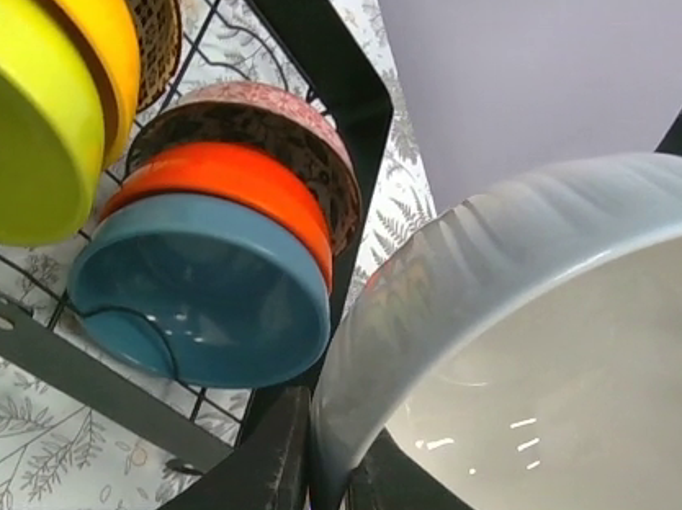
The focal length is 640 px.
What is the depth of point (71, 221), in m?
0.23
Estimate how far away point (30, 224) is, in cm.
23.8
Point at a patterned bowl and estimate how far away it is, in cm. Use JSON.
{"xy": [264, 116], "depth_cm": 27.8}
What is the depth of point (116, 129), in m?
0.23
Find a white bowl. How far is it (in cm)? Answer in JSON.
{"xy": [623, 337], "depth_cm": 15.5}
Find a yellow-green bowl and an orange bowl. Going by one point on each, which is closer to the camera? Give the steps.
Yellow-green bowl: at (15, 169), depth ~ 23.1 cm
Orange bowl: at (226, 170), depth ~ 26.5 cm
Comparison: 23.1 < 26.5
Closer to the camera: yellow-green bowl
